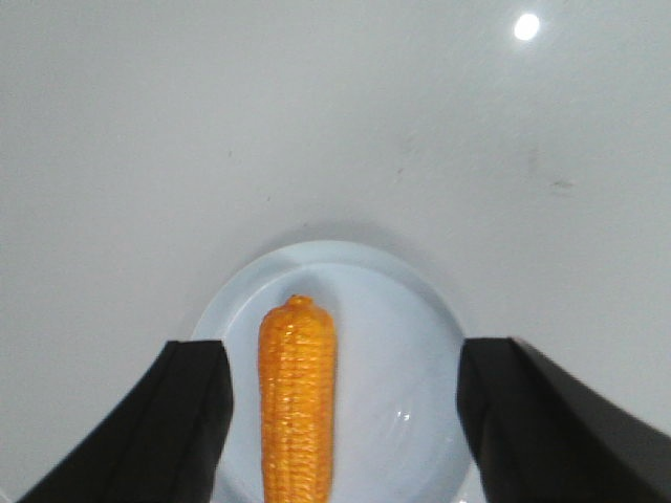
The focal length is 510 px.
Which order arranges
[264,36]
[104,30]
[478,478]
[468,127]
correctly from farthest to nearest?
[104,30] > [264,36] > [468,127] > [478,478]

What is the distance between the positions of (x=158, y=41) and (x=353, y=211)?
0.648 ft

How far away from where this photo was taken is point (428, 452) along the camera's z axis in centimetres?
30.6

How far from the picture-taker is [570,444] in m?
0.082

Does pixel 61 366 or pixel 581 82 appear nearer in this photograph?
pixel 581 82

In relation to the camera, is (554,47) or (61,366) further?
(61,366)

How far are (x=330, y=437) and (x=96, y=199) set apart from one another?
240mm

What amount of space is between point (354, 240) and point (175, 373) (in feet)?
0.780

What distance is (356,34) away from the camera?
0.345 m

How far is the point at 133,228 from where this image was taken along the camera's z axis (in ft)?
1.227

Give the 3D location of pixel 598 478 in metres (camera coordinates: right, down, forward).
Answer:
(0.038, 0.034, 0.074)

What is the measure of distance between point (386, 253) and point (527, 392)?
0.232 metres

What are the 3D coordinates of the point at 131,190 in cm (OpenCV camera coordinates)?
(-14.6, -3.6, 37.8)

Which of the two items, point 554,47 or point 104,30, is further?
point 104,30

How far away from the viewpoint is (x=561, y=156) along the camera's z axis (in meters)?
0.306

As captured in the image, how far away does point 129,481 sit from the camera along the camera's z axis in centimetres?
7.4

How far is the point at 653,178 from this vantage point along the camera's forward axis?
0.292 meters

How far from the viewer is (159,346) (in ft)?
1.173

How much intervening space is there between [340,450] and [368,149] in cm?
19.0

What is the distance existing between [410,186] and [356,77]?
0.271 feet

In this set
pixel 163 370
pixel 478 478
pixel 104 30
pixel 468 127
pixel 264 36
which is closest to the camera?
pixel 163 370

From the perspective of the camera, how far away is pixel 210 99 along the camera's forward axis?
0.369m

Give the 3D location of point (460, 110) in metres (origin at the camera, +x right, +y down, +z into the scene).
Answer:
(0.080, -0.080, 0.324)
